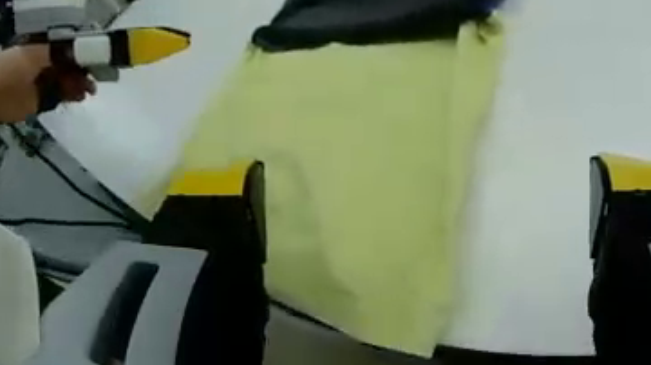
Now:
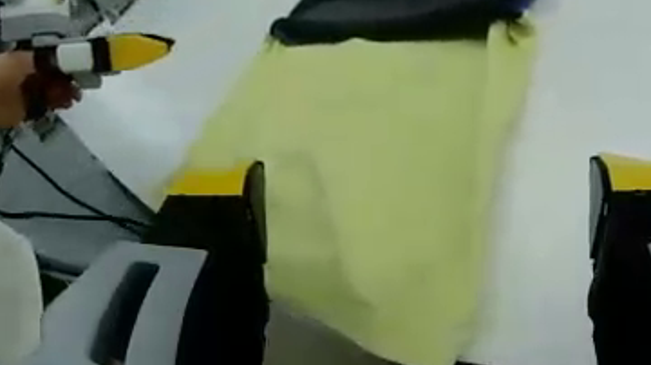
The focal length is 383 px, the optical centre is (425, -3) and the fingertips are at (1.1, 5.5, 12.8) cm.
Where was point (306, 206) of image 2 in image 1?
[291, 203]
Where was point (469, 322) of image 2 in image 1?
[447, 310]
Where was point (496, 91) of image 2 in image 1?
[465, 90]
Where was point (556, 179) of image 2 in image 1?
[527, 175]
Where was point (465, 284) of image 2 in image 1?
[442, 276]
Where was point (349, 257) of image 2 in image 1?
[333, 250]
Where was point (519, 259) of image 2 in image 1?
[492, 258]
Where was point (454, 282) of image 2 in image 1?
[431, 273]
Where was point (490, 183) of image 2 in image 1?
[463, 181]
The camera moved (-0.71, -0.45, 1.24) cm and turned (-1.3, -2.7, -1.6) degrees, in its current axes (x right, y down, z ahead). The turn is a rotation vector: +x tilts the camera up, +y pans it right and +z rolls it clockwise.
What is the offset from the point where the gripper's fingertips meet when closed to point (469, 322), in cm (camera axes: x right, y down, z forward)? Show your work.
Same point in image 1: (447, 310)
Lens distortion: too large to triangulate
Depth ≈ 13.0 cm
Right of the camera ≈ 2.0 cm
Down from the camera ≈ 15.2 cm
Offset = (right, down, depth) - fingertips = (2.0, 15.2, 13.0) - (1.1, 5.5, 12.8) = (0.9, 9.7, 0.2) cm
Between the fingers? no
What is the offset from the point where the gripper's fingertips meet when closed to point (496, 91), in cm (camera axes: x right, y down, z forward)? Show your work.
Same point in image 1: (465, 90)
Lens distortion: too large to triangulate
Depth ≈ 24.0 cm
Right of the camera ≈ 4.6 cm
Down from the camera ≈ 6.1 cm
Offset = (right, down, depth) - fingertips = (4.6, 6.1, 24.0) - (1.1, 5.5, 12.8) = (3.5, 0.6, 11.2) cm
Between the fingers? no
